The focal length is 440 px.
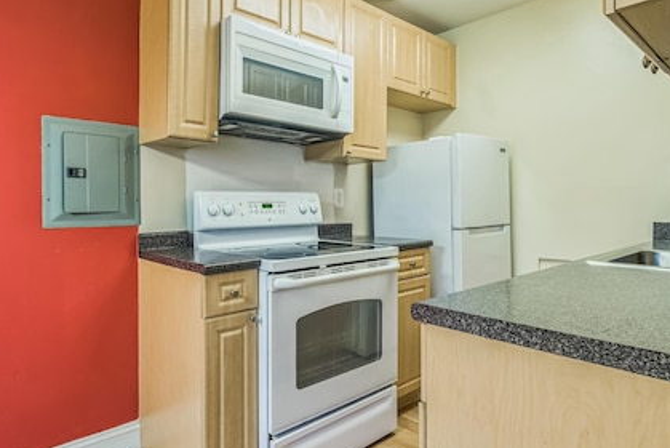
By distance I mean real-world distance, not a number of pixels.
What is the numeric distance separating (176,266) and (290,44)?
1140 millimetres

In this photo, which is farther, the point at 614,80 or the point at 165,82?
the point at 614,80

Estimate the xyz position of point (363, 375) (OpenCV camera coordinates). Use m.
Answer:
(0.12, 0.68, 2.03)

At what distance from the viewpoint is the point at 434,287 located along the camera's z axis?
2.68 metres

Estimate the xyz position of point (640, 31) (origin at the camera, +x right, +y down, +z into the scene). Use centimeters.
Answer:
(50, -32, 76)

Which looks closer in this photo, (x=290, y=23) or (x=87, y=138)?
(x=87, y=138)

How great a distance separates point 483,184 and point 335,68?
115cm

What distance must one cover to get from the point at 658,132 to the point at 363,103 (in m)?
1.57

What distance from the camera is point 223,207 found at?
210 centimetres

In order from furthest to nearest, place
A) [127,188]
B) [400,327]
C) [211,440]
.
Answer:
[400,327], [127,188], [211,440]

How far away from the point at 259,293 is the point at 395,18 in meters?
2.01

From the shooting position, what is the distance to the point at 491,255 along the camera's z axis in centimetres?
282

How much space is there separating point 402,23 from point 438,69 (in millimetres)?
452

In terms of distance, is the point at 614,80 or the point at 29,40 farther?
the point at 614,80

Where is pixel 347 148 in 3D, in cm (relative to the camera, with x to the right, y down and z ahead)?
(6, -43, 250)

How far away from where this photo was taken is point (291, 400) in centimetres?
173

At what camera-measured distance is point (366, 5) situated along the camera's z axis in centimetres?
260

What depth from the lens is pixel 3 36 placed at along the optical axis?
1631mm

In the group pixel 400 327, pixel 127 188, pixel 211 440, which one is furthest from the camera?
pixel 400 327

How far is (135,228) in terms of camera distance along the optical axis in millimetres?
1979

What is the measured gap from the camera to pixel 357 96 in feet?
8.35

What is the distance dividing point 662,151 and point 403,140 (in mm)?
1527

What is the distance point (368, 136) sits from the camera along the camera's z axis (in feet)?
8.60
